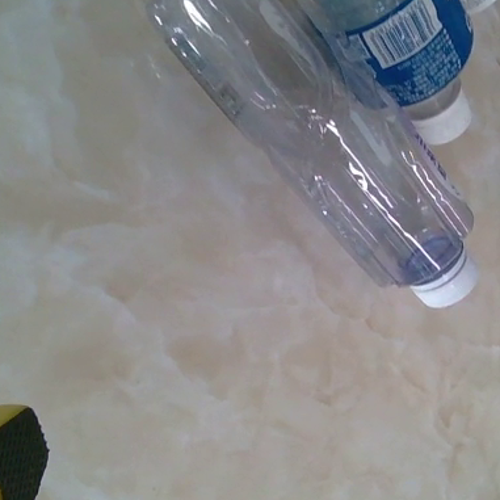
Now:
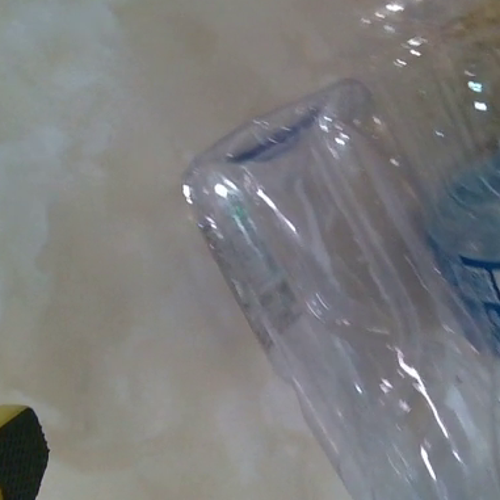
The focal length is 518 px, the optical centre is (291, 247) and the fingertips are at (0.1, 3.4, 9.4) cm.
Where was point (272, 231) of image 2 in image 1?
[211, 48]
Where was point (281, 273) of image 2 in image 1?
[224, 77]
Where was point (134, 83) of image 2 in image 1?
out of view
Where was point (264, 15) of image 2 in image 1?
out of view
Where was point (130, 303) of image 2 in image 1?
[134, 111]
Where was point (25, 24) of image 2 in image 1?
out of view
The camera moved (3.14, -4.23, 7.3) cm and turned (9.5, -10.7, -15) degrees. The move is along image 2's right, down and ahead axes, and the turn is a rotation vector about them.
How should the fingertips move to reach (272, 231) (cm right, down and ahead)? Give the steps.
Same point in image 1: (211, 48)
Lens distortion: small
Corrected for the turn = (211, 48) rotated by (-9.5, 10.7, 15) degrees = (349, 140)
Parallax in y = 140 − 231 = -91 px
Pixels from centre = 140 − 247 = -107 px
Depth = (focal length × move down − pixels from centre × move ahead) / parallax = (518 × (-4.23) − (-107) × 7.3) / (-91) = (-2191.14 − (-781.1)) / (-91) = -1410.04 / (-91) = 15.5 cm
Right of the camera = (x − centre x) × depth / focal length = (272 − 291) × 15.5 / 518 = -0.6 cm
Down from the camera = (y − centre y) × depth / focal length = (231 − 247) × 15.5 / 518 = -0.5 cm
From the fingertips = (right, down, depth) − fingertips = (-0.6, -0.5, 15.5) − (0.1, 3.4, 9.4) = (-0.7, -3.9, 6.1) cm
Would closing now pinch that exact spot? no
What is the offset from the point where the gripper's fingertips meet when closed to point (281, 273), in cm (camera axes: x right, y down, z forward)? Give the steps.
Same point in image 1: (224, 77)
Lens distortion: small
Corrected for the turn = (224, 77) rotated by (-9.5, 10.7, 15) degrees = (354, 169)
Parallax in y = 169 − 273 = -104 px
Pixels from centre = 169 − 247 = -78 px
Depth = (focal length × move down − pixels from centre × move ahead) / parallax = (518 × (-4.23) − (-78) × 7.3) / (-104) = (-2191.14 − (-569.4)) / (-104) = -1621.74 / (-104) = 15.6 cm
Right of the camera = (x − centre x) × depth / focal length = (281 − 291) × 15.6 / 518 = -0.3 cm
Down from the camera = (y − centre y) × depth / focal length = (273 − 247) × 15.6 / 518 = 0.8 cm
From the fingertips = (right, down, depth) − fingertips = (-0.3, 0.8, 15.6) − (0.1, 3.4, 9.4) = (-0.4, -2.6, 6.2) cm
Would closing now pinch that exact spot? no
